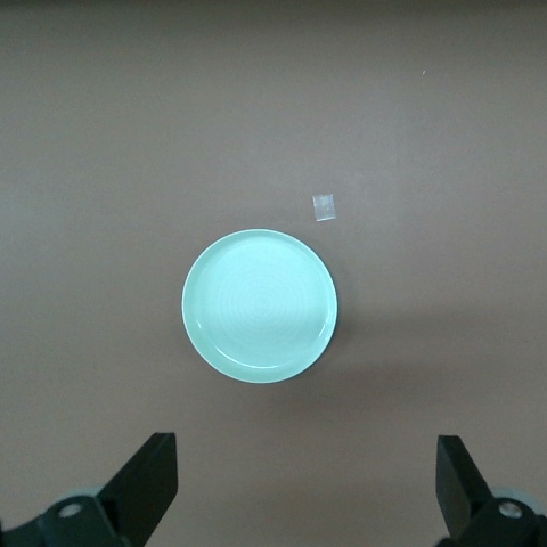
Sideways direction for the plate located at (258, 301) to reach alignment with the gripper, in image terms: right.
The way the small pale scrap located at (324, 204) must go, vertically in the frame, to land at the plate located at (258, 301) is down.
